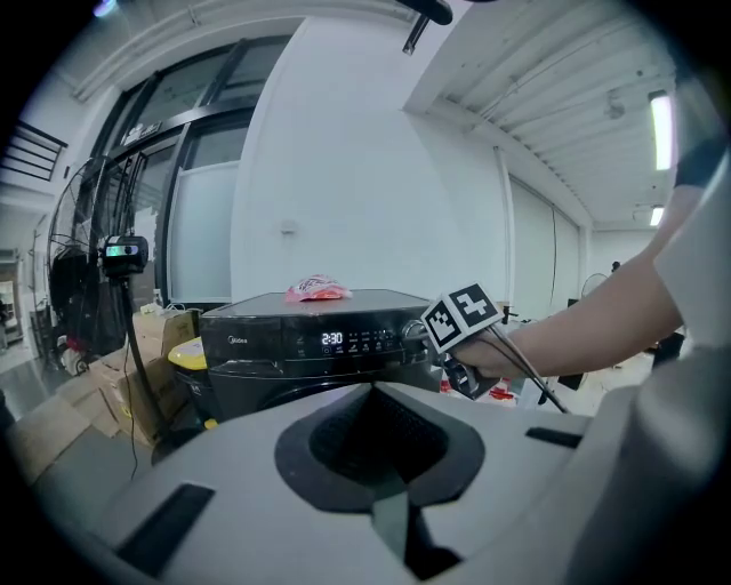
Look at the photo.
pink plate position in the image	Not found.
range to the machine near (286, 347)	30.8 cm.
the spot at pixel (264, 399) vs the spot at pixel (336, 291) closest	The spot at pixel (264, 399).
